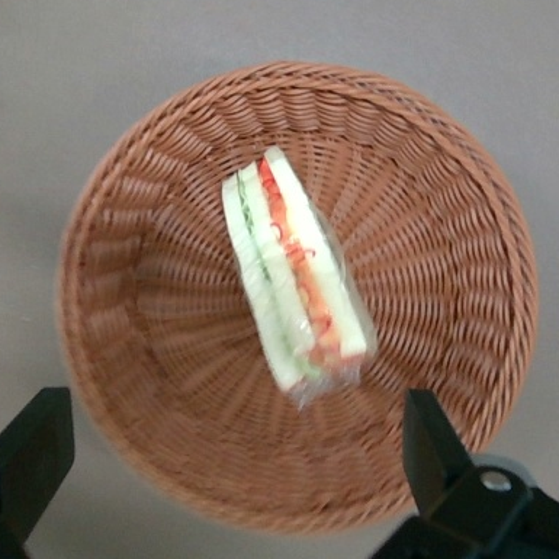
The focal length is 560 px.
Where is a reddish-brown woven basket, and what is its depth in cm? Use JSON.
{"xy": [141, 298], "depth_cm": 38.7}
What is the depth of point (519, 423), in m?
0.401
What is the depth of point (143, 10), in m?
0.381
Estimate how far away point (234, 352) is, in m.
0.387
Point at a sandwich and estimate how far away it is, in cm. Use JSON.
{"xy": [295, 267], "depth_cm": 29.4}
